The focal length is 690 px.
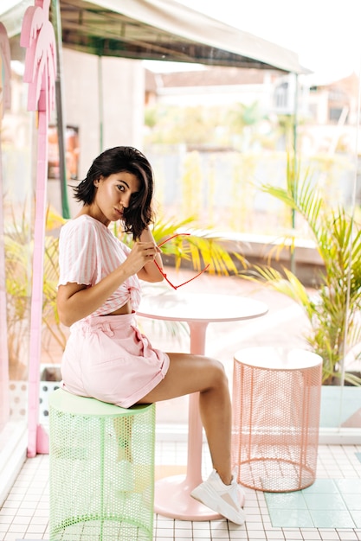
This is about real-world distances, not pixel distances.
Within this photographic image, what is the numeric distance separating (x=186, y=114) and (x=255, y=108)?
1.05 ft

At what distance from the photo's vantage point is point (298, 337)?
3391 mm

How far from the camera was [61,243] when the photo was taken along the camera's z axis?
86.1 inches

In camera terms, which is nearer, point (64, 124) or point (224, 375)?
point (224, 375)

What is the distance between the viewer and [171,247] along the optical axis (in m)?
3.22

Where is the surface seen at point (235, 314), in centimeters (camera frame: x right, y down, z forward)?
(20, 16, 251)

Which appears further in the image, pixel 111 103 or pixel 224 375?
pixel 111 103

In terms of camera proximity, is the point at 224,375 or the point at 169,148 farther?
the point at 169,148

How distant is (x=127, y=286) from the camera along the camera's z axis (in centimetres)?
228

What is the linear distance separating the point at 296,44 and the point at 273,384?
5.09 feet

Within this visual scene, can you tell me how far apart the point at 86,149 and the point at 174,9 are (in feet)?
2.46

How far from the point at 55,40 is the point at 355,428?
2322 millimetres

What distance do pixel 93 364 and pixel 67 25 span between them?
1.70 meters

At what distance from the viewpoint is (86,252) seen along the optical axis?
6.99ft

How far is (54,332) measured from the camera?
3.30m

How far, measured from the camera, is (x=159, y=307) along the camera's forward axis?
259cm

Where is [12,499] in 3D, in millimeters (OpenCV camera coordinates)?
(-653, 894, 2680)

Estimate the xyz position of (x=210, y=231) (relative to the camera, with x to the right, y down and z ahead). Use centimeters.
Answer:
(14, -19, 328)

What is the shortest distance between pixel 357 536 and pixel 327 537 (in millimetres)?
112

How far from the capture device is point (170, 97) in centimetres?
315

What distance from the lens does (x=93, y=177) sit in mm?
2244
